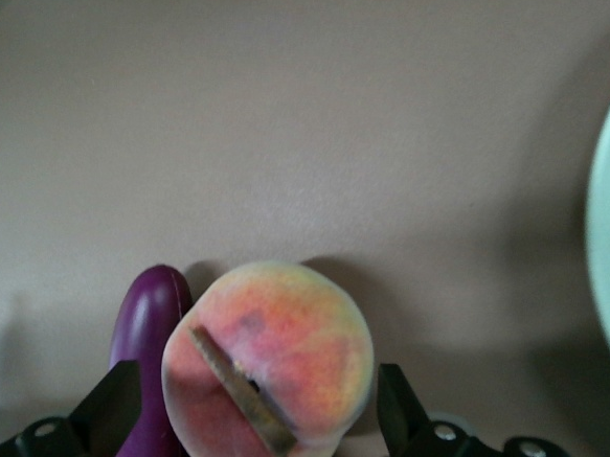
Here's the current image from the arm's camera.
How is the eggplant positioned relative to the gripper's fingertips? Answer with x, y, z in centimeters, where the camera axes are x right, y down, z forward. (-4.6, -2.7, 0.9)
